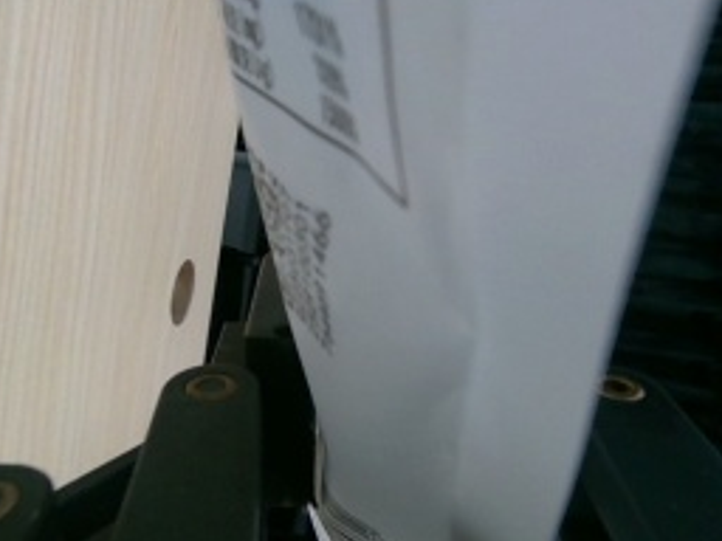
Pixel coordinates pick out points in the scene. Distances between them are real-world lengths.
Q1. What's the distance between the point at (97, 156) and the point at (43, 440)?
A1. My estimate is 136 millimeters.

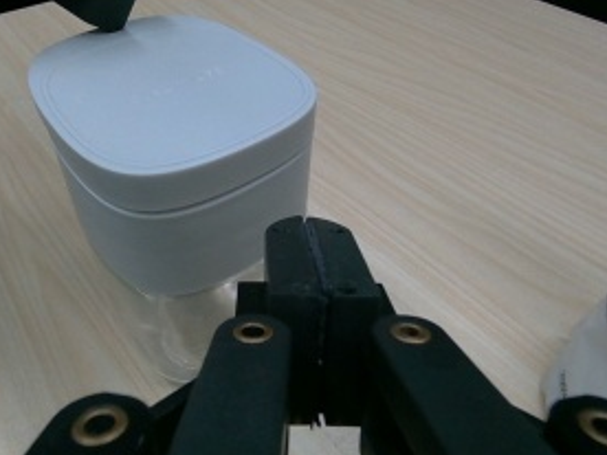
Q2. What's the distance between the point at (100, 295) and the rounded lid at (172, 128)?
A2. My estimate is 127 millimeters.

